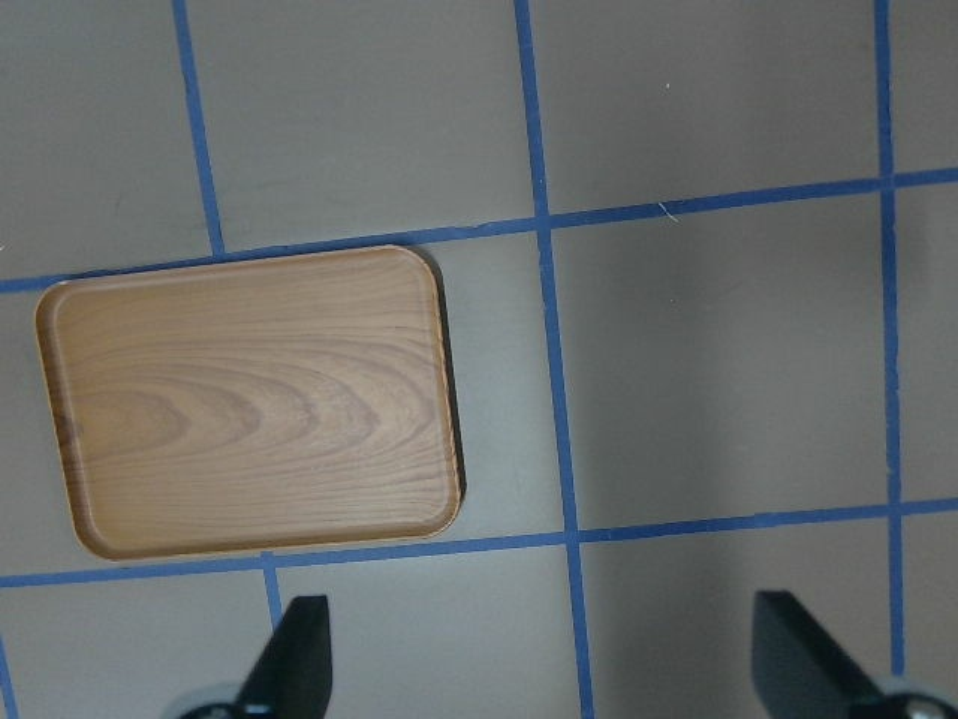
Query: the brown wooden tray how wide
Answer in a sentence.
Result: The estimated width of the brown wooden tray is 311 mm.
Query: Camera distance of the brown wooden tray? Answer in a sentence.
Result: Measured from the camera, the brown wooden tray is 534 mm away.
